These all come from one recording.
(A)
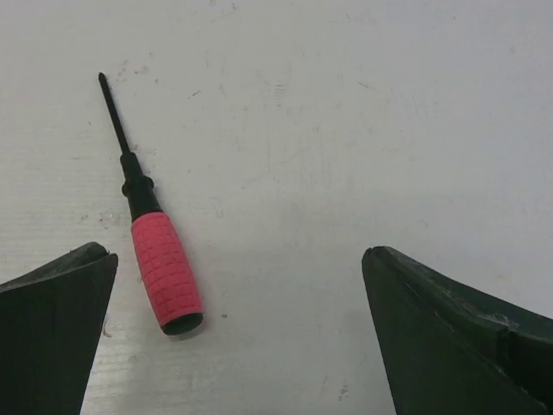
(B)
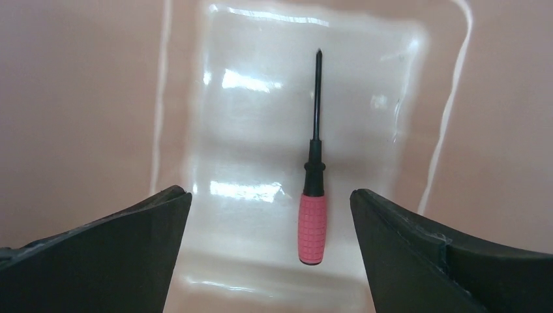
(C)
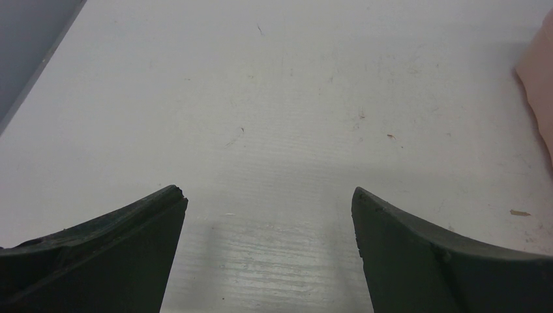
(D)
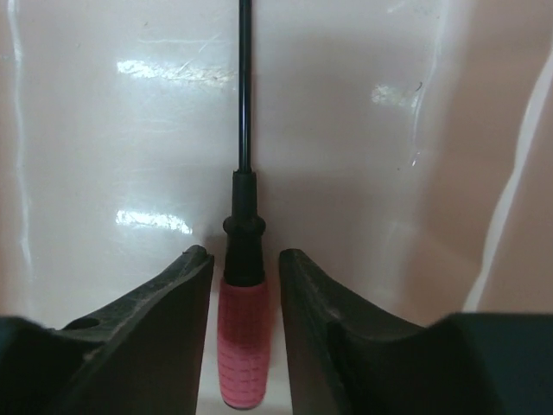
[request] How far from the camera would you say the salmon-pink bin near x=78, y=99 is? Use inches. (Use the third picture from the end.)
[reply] ~8.8 in
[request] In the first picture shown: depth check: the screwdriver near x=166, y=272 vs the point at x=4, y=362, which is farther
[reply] The screwdriver near x=166, y=272
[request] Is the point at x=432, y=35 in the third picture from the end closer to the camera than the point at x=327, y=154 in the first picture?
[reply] Yes
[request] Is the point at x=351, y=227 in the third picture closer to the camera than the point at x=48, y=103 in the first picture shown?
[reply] Yes
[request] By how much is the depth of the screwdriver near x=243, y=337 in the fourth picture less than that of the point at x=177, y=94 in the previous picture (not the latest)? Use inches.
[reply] 3.9 in
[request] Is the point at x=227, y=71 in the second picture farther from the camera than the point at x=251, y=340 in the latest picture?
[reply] Yes
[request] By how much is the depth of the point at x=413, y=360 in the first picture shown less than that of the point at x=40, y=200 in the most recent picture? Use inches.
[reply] 1.2 in
